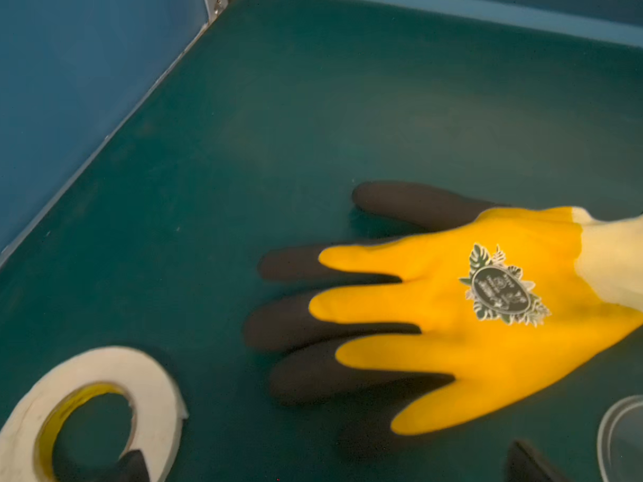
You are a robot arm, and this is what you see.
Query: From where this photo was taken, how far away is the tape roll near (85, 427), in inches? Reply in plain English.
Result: Close to 6.3 inches.
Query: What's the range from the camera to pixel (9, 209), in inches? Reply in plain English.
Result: About 10.0 inches.
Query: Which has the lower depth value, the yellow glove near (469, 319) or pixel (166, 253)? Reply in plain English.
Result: It's the yellow glove near (469, 319).
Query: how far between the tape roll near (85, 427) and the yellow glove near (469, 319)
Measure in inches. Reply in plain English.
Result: About 7.1 inches apart.
